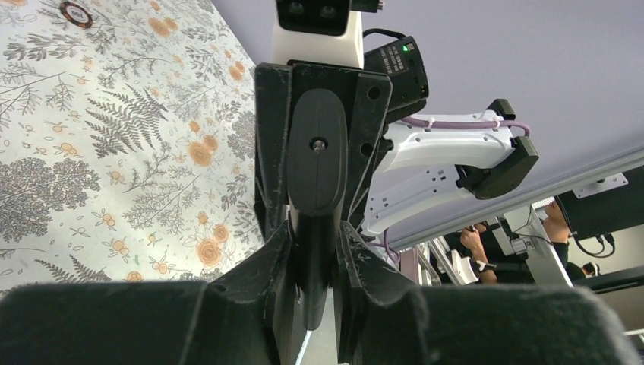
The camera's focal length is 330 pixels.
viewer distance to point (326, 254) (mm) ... 97
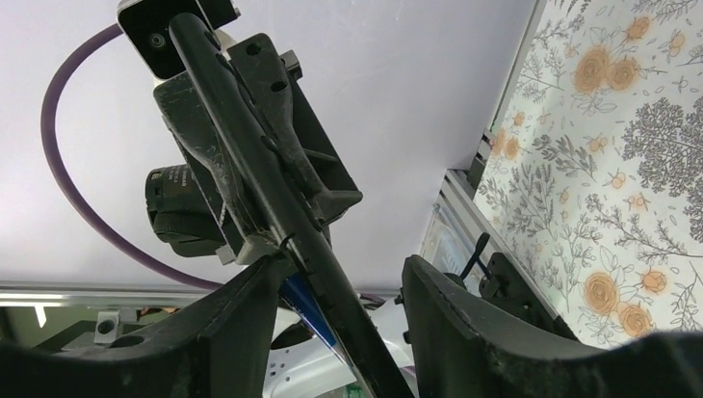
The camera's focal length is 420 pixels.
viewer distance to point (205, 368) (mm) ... 70
